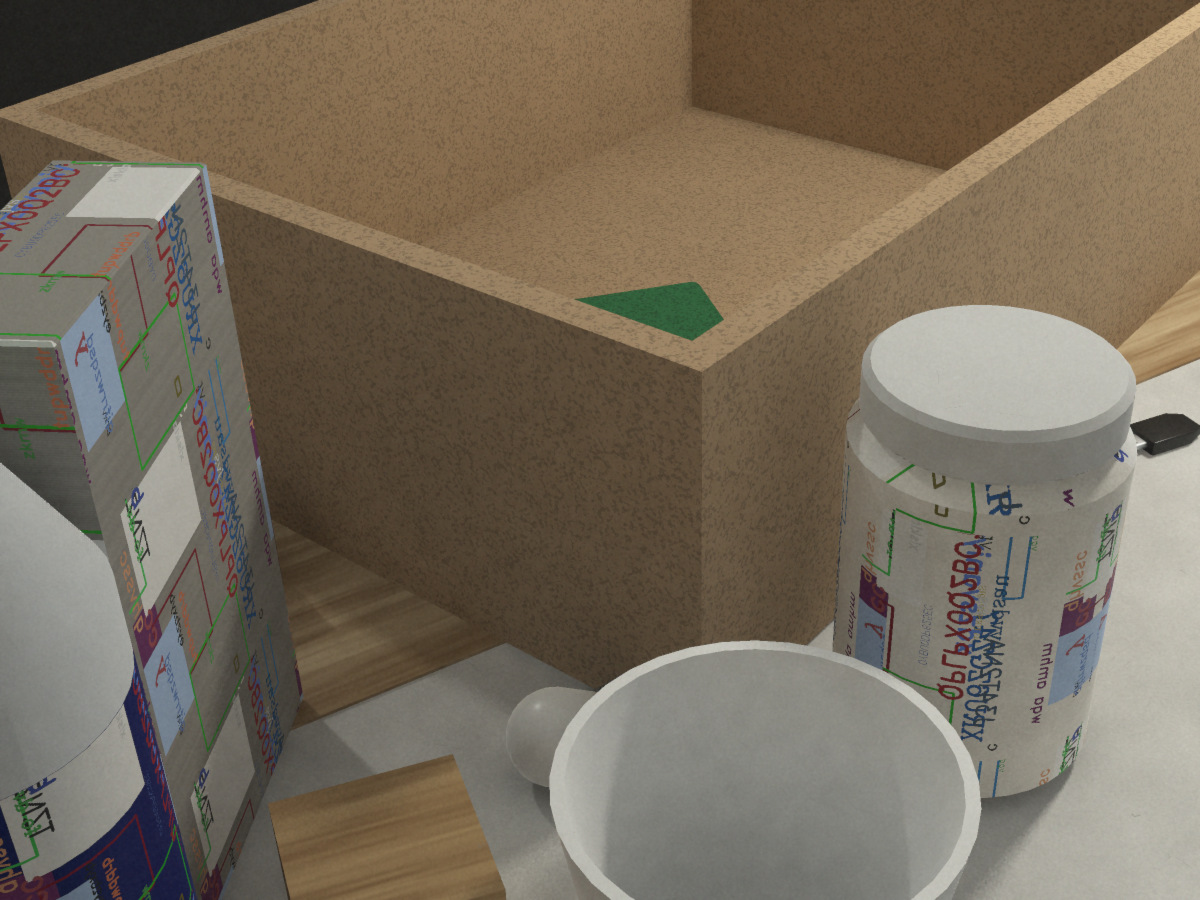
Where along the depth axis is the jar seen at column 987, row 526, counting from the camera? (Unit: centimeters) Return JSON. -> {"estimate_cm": 36.0}
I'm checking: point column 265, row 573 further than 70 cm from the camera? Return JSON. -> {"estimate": false}
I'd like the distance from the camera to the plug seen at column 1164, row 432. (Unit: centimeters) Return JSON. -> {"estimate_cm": 55.1}
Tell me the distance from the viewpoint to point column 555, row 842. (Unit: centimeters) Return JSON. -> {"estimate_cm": 40.7}
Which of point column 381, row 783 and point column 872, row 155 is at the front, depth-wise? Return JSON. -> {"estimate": "point column 381, row 783"}
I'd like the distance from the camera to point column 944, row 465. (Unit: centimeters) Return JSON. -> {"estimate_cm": 35.9}
